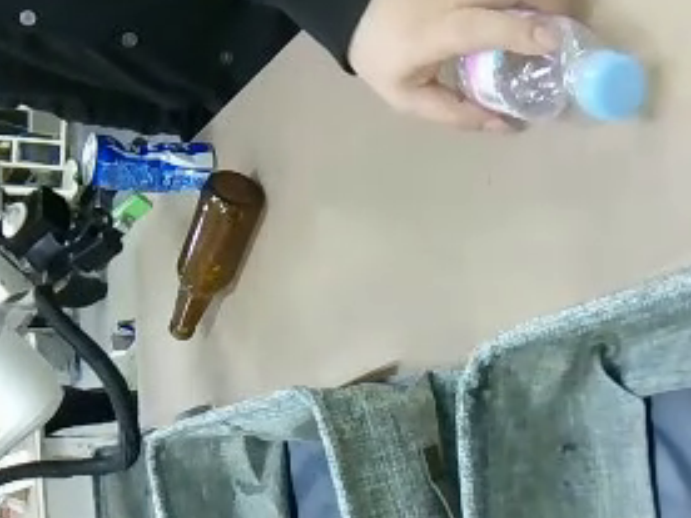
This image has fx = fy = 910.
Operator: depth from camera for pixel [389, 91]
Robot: 0.503 m.
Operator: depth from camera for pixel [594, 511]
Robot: 0.413 m.
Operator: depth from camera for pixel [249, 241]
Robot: 0.828 m.
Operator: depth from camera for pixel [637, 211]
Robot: 0.423 m.
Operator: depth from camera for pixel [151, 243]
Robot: 1.090 m.
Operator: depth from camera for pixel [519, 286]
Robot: 0.498 m.
